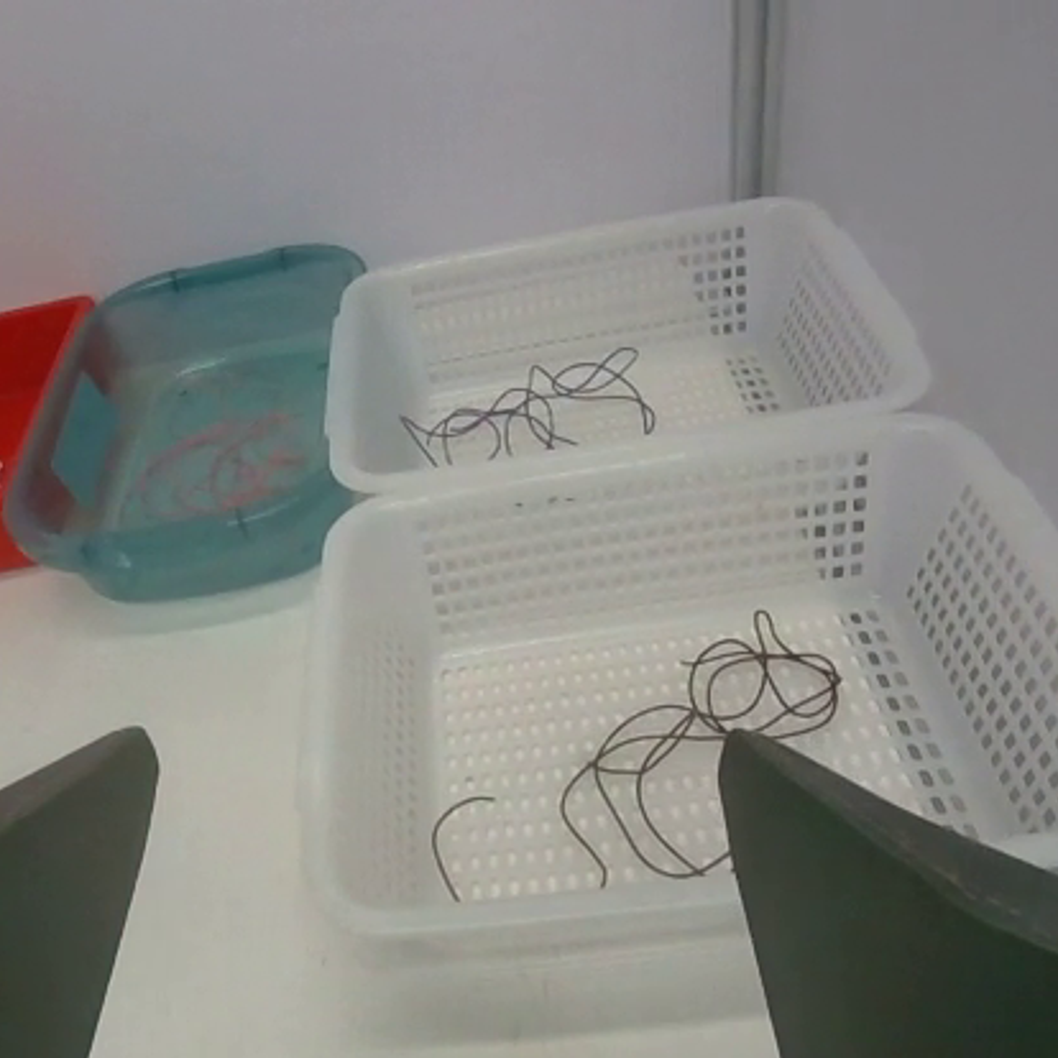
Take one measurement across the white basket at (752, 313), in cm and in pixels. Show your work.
Actual size ≈ 36.1 cm
Opposite edges: (329, 394), (887, 293)
Apparent size = √((887 − 329)² + (394 − 293)²) = 567 px
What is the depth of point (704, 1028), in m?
0.437
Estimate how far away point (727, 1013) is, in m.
0.440
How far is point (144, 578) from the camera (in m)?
0.660
